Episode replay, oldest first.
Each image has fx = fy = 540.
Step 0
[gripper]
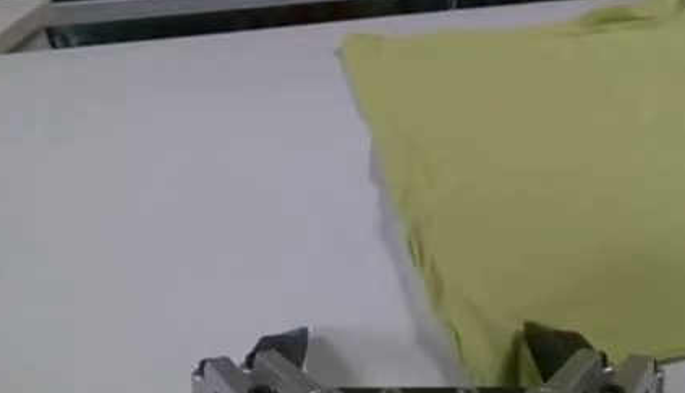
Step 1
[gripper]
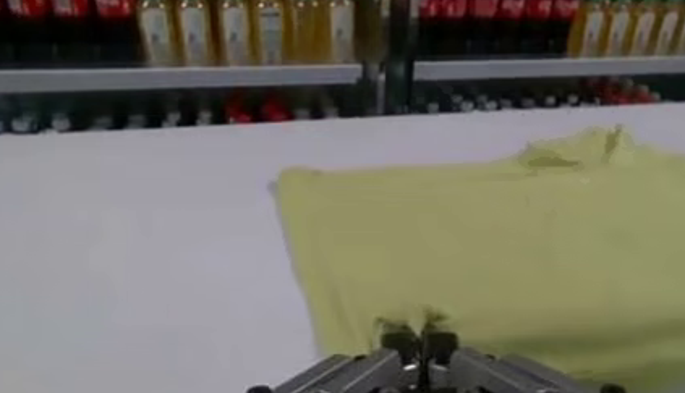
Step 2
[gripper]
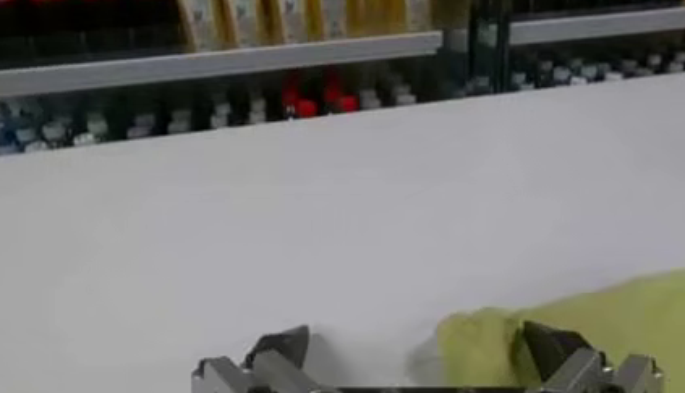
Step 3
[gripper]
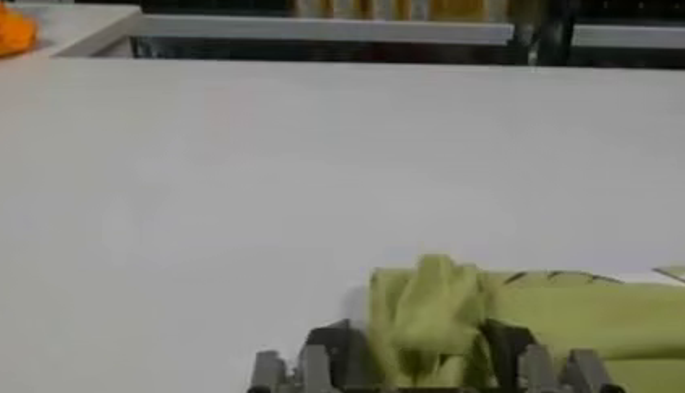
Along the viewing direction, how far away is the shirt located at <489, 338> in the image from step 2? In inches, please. 8.6 in
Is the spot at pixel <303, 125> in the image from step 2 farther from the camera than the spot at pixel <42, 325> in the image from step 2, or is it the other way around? the spot at pixel <303, 125> in the image from step 2
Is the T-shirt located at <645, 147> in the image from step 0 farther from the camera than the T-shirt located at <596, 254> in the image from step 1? no
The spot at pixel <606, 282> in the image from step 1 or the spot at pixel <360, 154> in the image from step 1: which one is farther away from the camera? the spot at pixel <360, 154> in the image from step 1
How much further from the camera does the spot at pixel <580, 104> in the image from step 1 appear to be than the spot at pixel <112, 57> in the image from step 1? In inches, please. 15.4 in
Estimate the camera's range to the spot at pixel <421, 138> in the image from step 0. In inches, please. 14.8 in
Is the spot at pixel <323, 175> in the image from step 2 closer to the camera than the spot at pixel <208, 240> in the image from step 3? no
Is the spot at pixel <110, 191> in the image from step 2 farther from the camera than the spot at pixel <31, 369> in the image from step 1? yes
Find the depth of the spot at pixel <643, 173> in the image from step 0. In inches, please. 12.4 in
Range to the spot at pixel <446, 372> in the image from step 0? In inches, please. 8.7 in
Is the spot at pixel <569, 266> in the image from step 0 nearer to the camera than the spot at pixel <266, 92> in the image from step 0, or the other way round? the spot at pixel <569, 266> in the image from step 0
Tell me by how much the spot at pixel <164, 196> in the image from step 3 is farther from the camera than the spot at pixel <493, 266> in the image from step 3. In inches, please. 2.5 in
